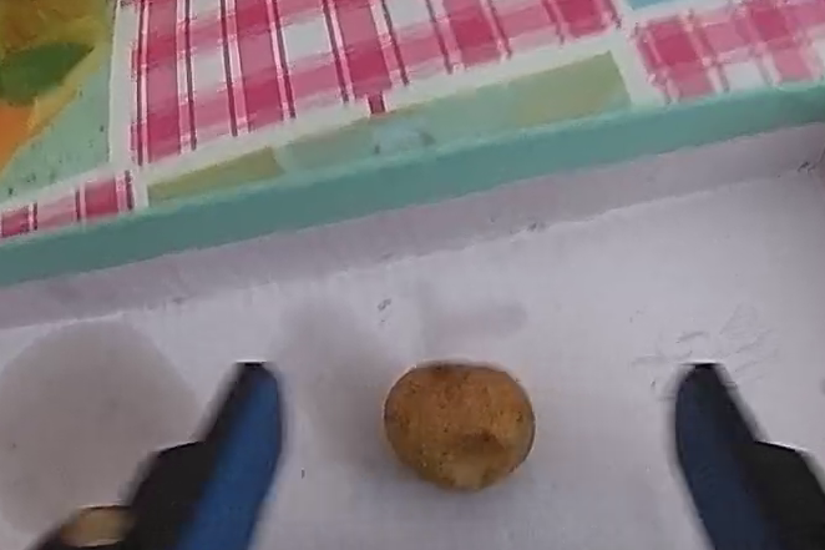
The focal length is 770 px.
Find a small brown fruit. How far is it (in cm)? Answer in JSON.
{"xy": [459, 427], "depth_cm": 11.8}
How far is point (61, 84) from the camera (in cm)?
18.3
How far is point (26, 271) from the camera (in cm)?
13.7
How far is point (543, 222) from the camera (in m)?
0.151
